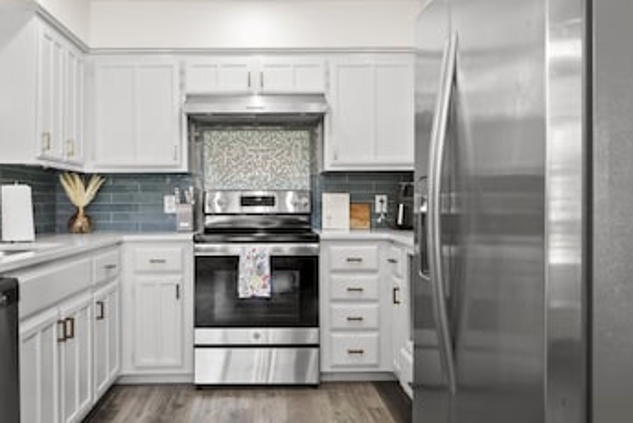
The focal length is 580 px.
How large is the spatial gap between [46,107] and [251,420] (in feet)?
6.78

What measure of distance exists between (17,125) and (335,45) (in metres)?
2.12

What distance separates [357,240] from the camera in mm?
3748

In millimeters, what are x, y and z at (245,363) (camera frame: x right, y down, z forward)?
(-451, 948, 3613)

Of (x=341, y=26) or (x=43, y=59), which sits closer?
(x=43, y=59)

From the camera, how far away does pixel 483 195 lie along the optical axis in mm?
1346

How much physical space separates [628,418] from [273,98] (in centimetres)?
319

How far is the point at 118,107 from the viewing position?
3.87 m

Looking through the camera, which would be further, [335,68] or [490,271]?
[335,68]

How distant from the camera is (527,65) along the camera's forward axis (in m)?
1.15

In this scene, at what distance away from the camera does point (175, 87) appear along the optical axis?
12.8 ft

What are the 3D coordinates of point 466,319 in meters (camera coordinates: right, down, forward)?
(0.36, 0.26, 1.45)

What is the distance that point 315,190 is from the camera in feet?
14.1

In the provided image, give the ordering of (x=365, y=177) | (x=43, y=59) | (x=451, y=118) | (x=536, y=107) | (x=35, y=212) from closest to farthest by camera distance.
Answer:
(x=536, y=107) → (x=451, y=118) → (x=43, y=59) → (x=35, y=212) → (x=365, y=177)

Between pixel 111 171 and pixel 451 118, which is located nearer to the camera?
pixel 451 118

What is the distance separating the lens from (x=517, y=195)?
1185 mm

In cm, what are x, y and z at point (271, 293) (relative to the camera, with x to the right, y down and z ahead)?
(-29, 51, 361)

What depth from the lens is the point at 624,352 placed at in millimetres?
1087

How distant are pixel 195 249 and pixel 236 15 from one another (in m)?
1.64

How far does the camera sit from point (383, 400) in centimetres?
344

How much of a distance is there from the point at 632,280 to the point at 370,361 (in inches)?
110

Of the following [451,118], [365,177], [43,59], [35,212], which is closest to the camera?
[451,118]

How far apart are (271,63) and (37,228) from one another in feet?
6.31
